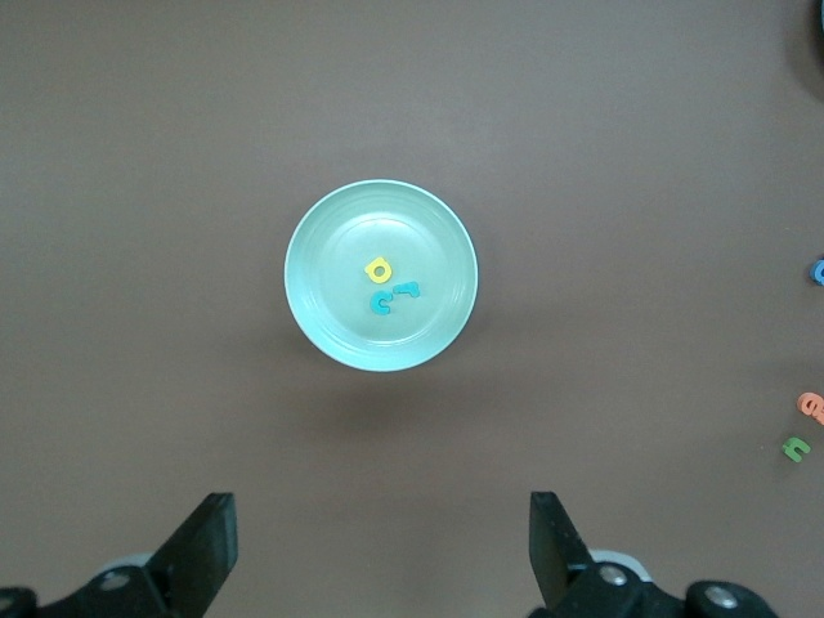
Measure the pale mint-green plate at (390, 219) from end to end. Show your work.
True span ≈ 19.6 cm
Edges: (285, 276), (477, 276)
Span in the image = 477 - 285 = 192 px
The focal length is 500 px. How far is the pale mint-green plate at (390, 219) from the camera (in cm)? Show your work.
Depth = focal length * true span / span in the image = 500 * 19.6 / 192 = 51.0 cm
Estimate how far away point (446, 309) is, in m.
0.529
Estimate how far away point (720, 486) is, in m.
0.584
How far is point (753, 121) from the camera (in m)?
0.513
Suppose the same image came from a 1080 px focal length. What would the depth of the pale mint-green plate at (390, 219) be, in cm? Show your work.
Depth = focal length * true span / span in the image = 1080 * 19.6 / 192 = 110.2 cm
